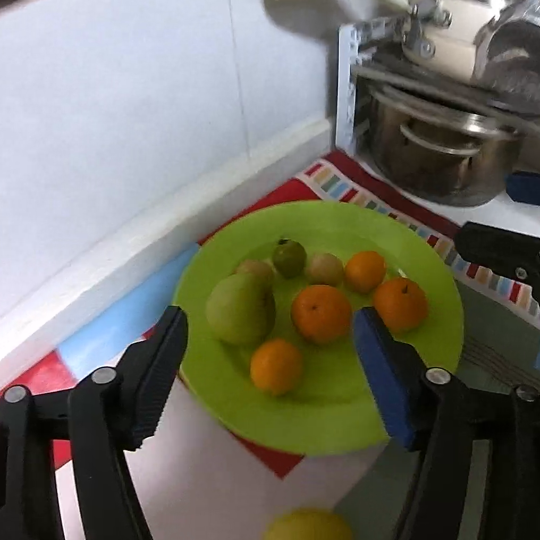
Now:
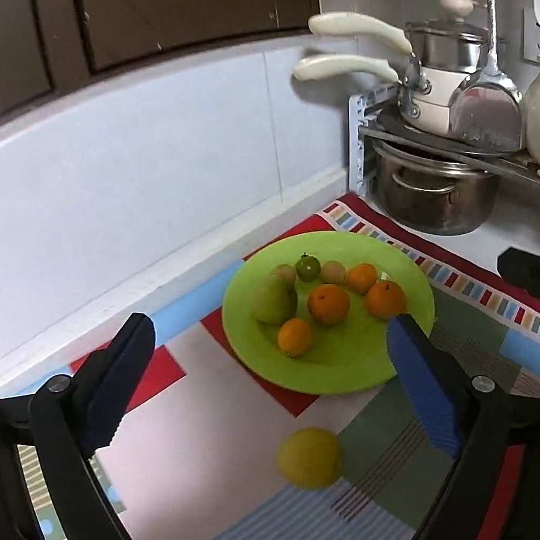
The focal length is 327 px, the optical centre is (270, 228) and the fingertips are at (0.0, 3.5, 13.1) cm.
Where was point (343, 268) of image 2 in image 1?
[338, 261]
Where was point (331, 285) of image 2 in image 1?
[324, 286]
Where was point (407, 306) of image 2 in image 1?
[430, 316]
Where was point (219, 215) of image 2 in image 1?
[162, 183]
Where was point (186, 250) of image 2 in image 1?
[121, 234]
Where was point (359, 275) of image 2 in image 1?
[361, 269]
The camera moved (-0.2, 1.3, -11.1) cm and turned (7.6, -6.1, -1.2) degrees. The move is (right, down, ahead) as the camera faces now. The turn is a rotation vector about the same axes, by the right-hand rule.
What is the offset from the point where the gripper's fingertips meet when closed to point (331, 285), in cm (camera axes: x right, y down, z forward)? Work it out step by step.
Same point in image 1: (324, 286)
Lens distortion: small
Corrected for the turn = (324, 286) rotated by (-7.6, 6.1, 1.2) degrees = (361, 336)
Shift in y = 336 - 285 = 51 px
Pixels from centre = 336 - 228 = 108 px
Depth = (focal length × move down - pixels from centre × move ahead) / shift = (327 × 1.3 - 108 × (-11.1)) / 51 = (425.1 - (-1198.8)) / 51 = 1623.9 / 51 = 31.8 cm
Right of the camera ≈ 6.1 cm
Down from the camera ≈ 5.7 cm
From the fingertips = (right, down, depth) - fingertips = (6.1, 5.7, 31.8) - (0.0, 3.5, 13.1) = (6.1, 2.2, 18.7) cm
Between the fingers? no
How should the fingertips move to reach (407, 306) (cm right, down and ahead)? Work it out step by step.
Same point in image 1: (430, 316)
Lens distortion: large, but it has little effect on this depth
Corrected for the turn = (430, 316) rotated by (-7.6, 6.1, 1.2) degrees = (483, 376)
Shift in x = 483 - 407 = 76 px
Pixels from centre = 483 - 270 = 213 px
Depth = (focal length × move right - pixels from centre × move ahead) / shift = (327 × (-0.2) - 213 × (-11.1)) / 76 = (-65.4 - (-2364.3)) / 76 = 2298.9 / 76 = 30.2 cm
Right of the camera ≈ 13.7 cm
Down from the camera ≈ 7.9 cm
From the fingertips = (right, down, depth) - fingertips = (13.7, 7.9, 30.2) - (0.0, 3.5, 13.1) = (13.7, 4.4, 17.1) cm
Between the fingers? no
